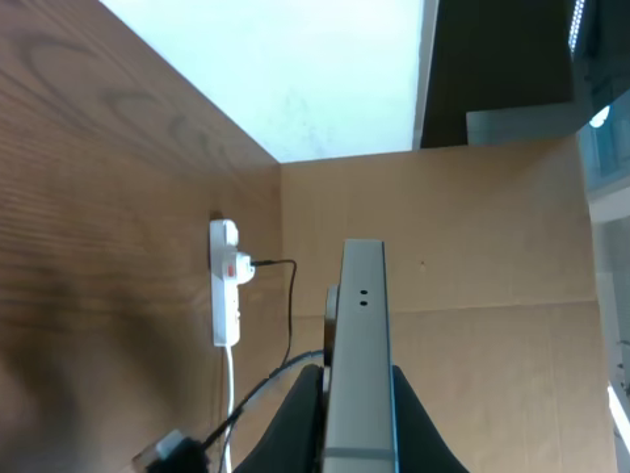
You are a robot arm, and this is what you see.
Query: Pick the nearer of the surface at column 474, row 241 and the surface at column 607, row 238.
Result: The surface at column 474, row 241
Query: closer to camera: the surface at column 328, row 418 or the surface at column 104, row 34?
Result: The surface at column 328, row 418
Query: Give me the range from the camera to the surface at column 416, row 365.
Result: About 1023 mm
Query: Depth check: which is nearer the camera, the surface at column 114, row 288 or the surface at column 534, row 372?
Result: The surface at column 114, row 288
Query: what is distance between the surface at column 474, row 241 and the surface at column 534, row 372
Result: About 340 mm
